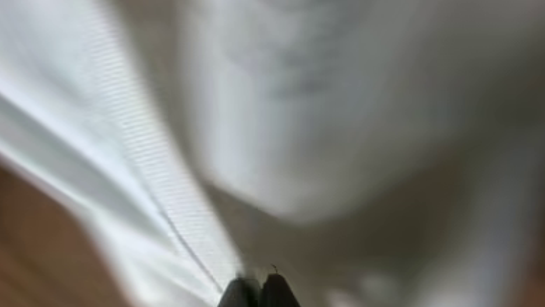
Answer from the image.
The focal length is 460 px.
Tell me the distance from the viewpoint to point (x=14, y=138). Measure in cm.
16.2 cm
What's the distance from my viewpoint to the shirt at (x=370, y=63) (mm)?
112 mm
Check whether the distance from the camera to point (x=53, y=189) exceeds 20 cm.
no
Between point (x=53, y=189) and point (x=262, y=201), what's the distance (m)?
0.084 m
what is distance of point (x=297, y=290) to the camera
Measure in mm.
138 mm
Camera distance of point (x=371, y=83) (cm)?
11.4 cm
